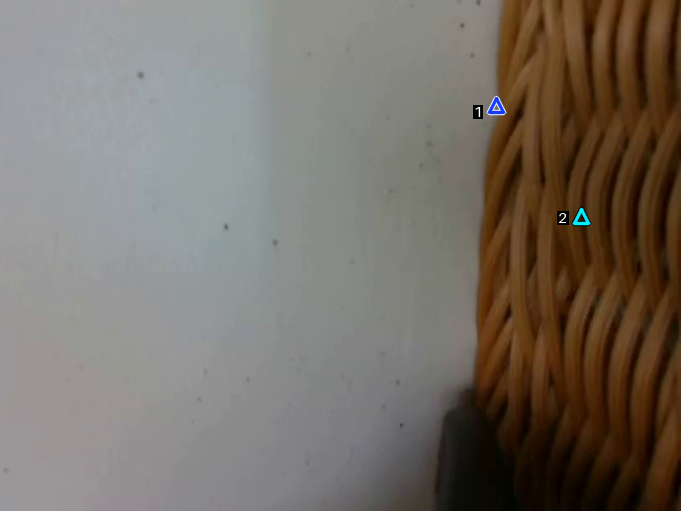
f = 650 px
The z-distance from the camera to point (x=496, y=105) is 12.0 cm.
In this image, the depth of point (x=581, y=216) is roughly 10.4 cm.
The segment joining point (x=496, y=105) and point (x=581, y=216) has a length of 2.8 cm.
